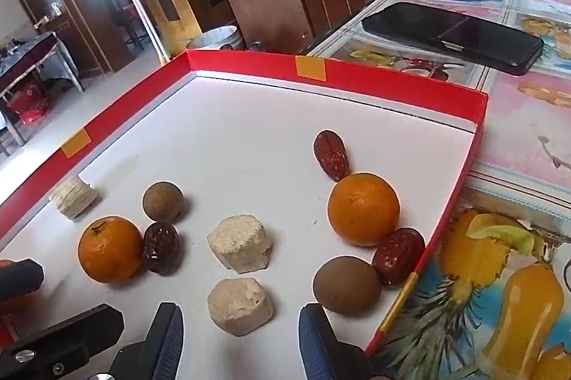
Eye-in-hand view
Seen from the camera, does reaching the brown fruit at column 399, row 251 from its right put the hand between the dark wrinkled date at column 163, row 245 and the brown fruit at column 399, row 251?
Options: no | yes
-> no
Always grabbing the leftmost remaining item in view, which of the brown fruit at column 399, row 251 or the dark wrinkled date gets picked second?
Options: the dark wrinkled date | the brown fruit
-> the brown fruit
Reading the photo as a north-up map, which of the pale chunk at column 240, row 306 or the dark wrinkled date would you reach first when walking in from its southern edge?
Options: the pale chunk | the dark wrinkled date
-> the pale chunk
